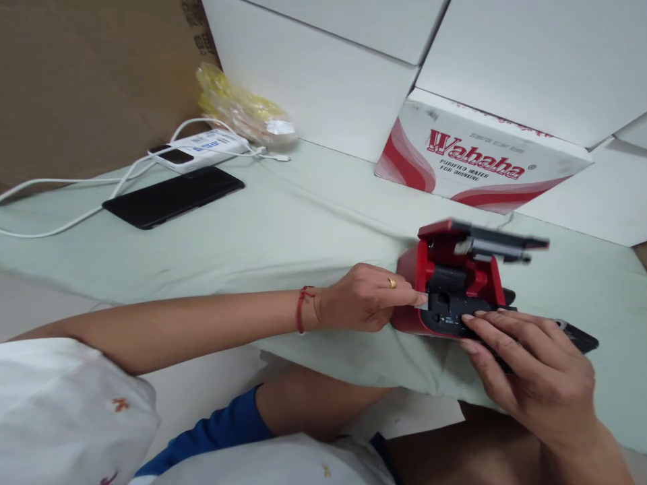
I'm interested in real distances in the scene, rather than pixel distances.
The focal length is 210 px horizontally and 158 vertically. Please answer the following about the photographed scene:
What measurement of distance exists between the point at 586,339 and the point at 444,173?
0.432m

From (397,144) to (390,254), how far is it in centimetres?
27.0

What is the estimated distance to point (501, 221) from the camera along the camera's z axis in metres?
0.414

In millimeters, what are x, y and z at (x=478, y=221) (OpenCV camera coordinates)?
(347, -63, 413)

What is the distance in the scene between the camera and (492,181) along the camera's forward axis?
356 mm

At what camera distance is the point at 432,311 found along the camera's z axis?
0.659 ft

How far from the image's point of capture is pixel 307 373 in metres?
0.325

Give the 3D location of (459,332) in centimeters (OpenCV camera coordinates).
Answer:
(13.6, 12.1, 18.9)

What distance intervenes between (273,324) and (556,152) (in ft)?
1.692

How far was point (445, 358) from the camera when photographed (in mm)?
249

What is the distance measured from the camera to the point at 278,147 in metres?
0.473

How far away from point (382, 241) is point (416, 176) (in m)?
0.220

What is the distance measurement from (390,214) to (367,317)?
28.2 centimetres

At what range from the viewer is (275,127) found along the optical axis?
403 millimetres

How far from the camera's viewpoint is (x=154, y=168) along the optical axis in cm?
42.2

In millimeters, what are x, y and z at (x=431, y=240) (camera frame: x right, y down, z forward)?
(144, -3, 258)

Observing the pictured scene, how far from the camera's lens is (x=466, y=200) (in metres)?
0.425
